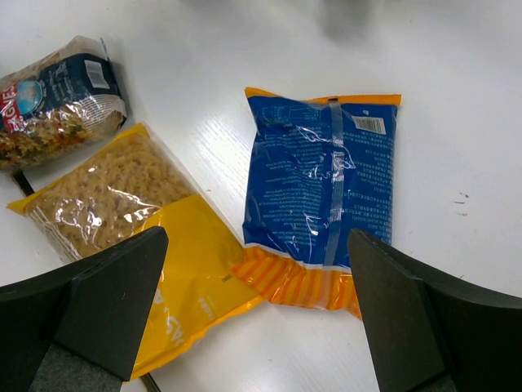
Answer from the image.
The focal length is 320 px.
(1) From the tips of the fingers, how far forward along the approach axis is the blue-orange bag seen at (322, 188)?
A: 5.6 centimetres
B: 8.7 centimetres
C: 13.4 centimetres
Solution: C
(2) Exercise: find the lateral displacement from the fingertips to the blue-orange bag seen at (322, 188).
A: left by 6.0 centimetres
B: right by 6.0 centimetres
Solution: B
